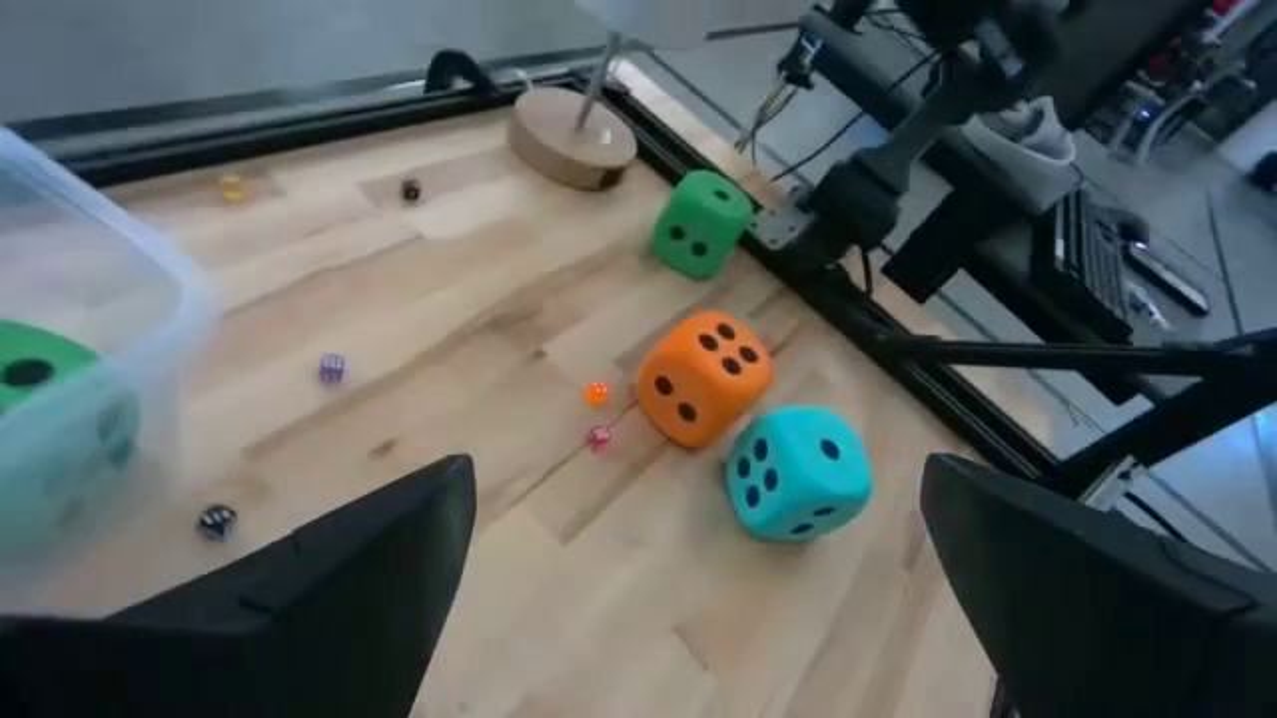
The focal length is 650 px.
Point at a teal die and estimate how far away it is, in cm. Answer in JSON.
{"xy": [801, 459], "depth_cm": 46.3}
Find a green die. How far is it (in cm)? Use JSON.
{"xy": [707, 216], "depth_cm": 62.9}
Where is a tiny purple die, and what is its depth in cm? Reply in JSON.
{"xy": [330, 361], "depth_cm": 42.7}
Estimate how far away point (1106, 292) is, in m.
0.893
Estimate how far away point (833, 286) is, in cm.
74.5
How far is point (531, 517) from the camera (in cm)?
43.4
